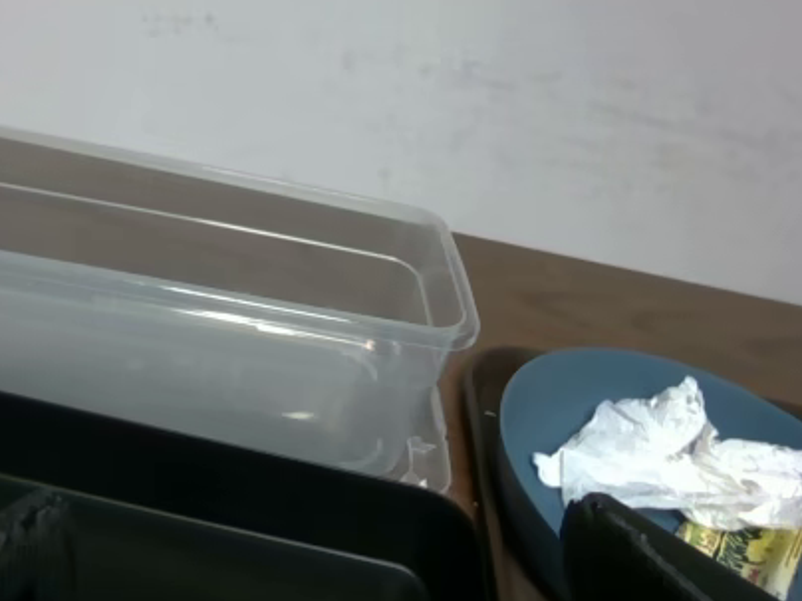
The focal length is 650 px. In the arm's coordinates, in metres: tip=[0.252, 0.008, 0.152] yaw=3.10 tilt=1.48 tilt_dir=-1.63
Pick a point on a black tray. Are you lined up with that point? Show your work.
Black tray: pixel (259, 554)
Spot straight below the gripper: below the image
Offset right in the image ~ 0.006 m
Offset up in the image ~ 0.116 m
Image right, in the arm's axes = (cos(yaw), sin(yaw)) = (cos(3.10), sin(3.10)) = (-0.999, 0.042)
Image up, in the arm's axes = (-sin(yaw), cos(yaw)) = (-0.042, -0.999)
Move = offset right * image right + offset up * image up = 0.006 * (-0.999, 0.042) + 0.116 * (-0.042, -0.999) = (-0.011, -0.116) m
Goal = tip + move = (0.252, 0.008) + (-0.011, -0.116) = (0.241, -0.108) m
Distance to move = sqrt((-0.011)**2 + (-0.116)**2) = 0.117 m
Lined up (within 0.02 m)? 0.117 >= 0.02, so no
